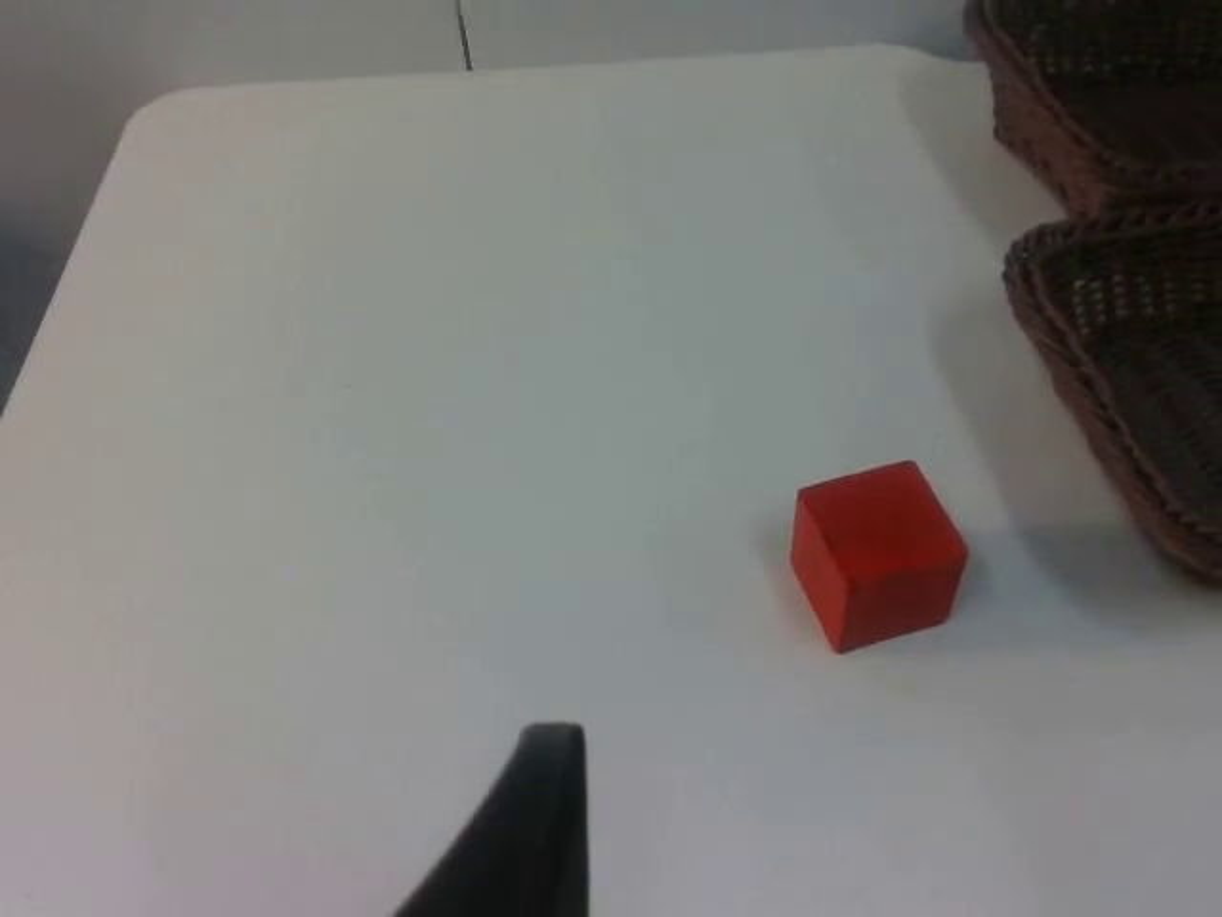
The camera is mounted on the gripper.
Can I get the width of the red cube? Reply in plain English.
Looks like 6.8 cm.
